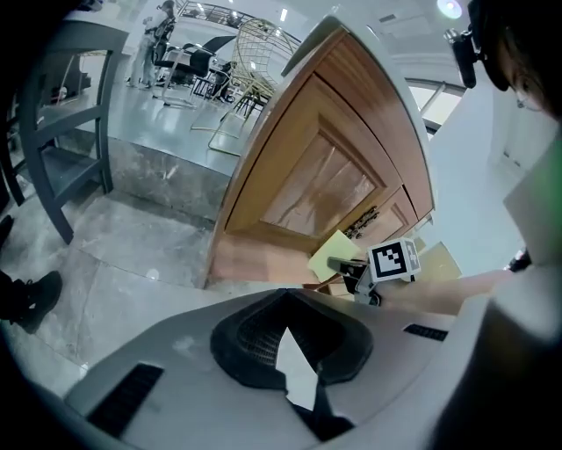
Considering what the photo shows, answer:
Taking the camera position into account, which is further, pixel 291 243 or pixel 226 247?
pixel 226 247

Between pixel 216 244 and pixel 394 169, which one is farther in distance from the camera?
pixel 216 244

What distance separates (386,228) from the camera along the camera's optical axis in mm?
346

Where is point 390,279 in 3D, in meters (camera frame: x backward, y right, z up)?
(-0.176, 0.176, -0.090)

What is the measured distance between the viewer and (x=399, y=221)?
0.332m

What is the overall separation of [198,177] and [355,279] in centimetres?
67.3

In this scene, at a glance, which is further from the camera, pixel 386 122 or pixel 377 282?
pixel 377 282

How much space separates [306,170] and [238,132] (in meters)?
1.318

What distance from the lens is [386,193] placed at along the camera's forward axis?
0.780ft

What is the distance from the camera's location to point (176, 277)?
16.52 inches

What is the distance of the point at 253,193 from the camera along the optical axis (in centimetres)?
19.9

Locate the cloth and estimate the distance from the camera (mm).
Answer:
(338, 256), 314 mm

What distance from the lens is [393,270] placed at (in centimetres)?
17.6

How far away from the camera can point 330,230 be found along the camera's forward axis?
0.306 m

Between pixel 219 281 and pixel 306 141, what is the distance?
0.580 metres

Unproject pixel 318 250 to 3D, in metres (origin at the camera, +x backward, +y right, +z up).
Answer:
(-0.351, 0.093, -0.069)

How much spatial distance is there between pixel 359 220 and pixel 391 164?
0.451 ft

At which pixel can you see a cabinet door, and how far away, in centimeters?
(325,177), 20.2 centimeters

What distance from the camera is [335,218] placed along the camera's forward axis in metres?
0.278

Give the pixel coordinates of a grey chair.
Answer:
(62,132)
